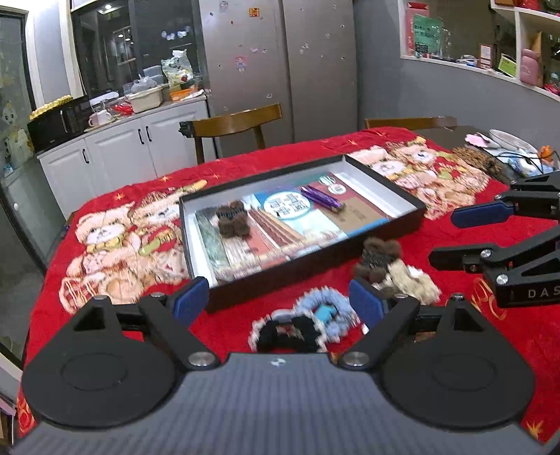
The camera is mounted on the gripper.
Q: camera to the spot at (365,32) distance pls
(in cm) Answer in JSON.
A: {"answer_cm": 125.9}
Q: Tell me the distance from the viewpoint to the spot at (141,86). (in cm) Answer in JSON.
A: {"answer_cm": 139.9}
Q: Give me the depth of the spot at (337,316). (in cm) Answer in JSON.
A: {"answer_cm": 23.9}
